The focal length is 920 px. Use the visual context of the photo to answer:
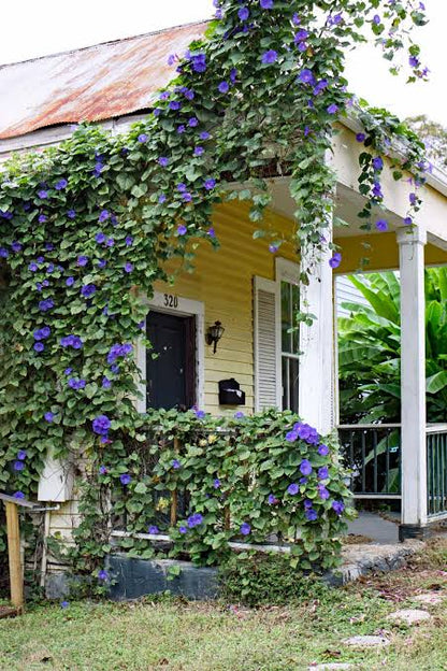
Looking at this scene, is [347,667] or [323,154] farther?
[323,154]

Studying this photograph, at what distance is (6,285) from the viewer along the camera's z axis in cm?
754

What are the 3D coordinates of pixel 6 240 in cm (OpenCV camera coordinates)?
(-174, -76, 736)

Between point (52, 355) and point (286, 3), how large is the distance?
124 inches

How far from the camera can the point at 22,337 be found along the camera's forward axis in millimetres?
7305

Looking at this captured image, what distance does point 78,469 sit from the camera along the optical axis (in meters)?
7.21

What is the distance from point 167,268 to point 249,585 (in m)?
3.21

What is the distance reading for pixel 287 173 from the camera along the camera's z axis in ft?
22.1

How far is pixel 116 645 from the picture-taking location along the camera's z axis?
5516mm

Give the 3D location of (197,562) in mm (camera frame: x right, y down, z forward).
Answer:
(-191, 1649, 6652)

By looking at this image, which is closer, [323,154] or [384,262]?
[323,154]

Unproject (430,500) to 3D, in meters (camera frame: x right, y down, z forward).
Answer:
(1.97, 1.57, 8.72)

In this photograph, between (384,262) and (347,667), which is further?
(384,262)

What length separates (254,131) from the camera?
21.6 feet

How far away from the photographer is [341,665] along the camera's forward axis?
189 inches

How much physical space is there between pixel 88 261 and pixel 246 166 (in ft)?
4.89

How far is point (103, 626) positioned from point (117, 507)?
115 cm

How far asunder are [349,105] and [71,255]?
7.92 ft

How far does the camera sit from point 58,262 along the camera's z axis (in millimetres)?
7355

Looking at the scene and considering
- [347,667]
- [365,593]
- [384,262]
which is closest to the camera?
[347,667]

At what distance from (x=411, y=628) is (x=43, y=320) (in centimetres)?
363

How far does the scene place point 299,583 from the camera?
6199mm

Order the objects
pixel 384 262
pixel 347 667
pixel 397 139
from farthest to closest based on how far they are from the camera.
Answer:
pixel 384 262
pixel 397 139
pixel 347 667
